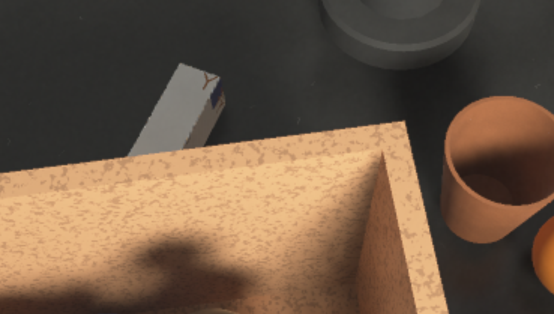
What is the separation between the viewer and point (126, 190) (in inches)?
14.33

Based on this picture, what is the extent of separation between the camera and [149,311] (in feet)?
1.801

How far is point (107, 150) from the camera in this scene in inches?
24.19

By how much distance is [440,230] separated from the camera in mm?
573

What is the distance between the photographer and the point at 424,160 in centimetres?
60.1

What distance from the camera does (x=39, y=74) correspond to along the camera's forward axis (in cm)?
65.0

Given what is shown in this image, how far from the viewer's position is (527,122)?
523mm

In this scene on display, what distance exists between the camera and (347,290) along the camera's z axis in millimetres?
551

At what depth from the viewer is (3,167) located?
0.611 m
